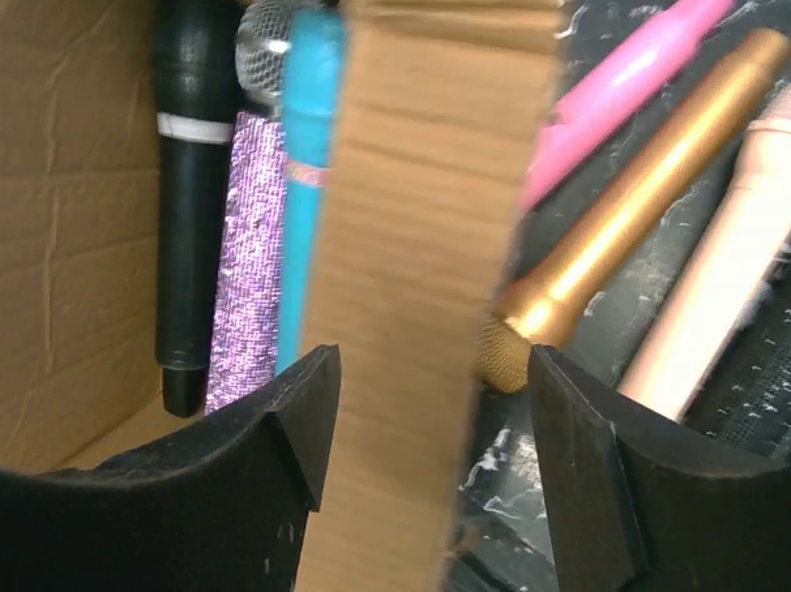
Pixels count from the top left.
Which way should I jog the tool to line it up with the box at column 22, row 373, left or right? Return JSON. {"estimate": "left"}
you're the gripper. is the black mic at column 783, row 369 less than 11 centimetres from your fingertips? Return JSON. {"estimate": false}
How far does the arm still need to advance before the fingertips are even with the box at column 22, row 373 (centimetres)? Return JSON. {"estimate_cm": 6.1}
